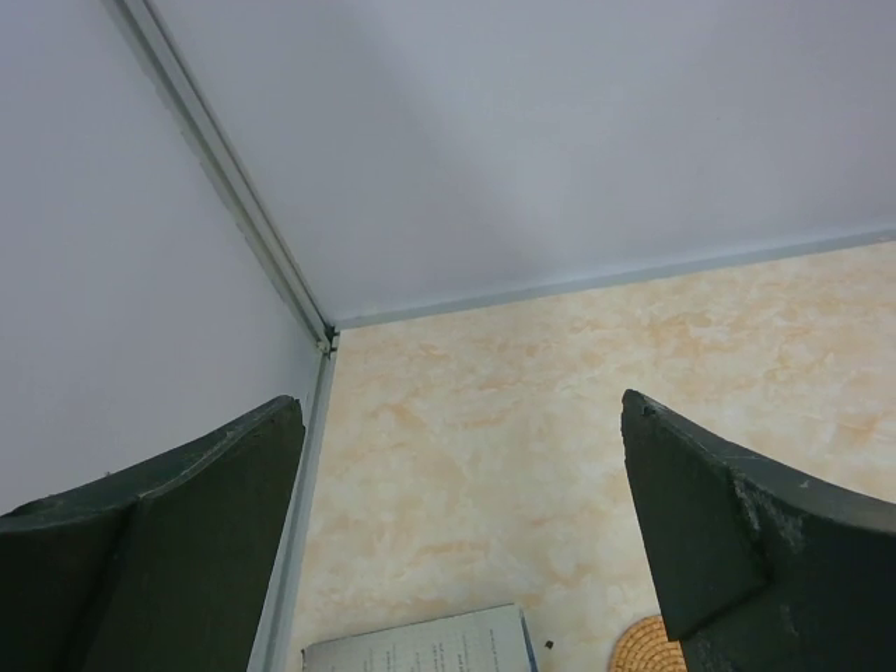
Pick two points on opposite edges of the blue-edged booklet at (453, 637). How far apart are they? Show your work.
Physical size ~ 16.1 cm
Edge pixels: (340, 637), (529, 637)
Size in pixels = 529 - 340 = 189 px
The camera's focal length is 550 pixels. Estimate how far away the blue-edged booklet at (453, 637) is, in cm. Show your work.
Distance from the camera = focal length * physical size / size in pixels = 550 * 16.1 / 189 = 46.9 cm
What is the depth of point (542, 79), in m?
0.566
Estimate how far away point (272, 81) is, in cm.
56.4
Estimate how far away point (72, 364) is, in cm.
39.0
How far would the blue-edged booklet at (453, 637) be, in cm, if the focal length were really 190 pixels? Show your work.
Distance from the camera = focal length * physical size / size in pixels = 190 * 16.1 / 189 = 16.2 cm
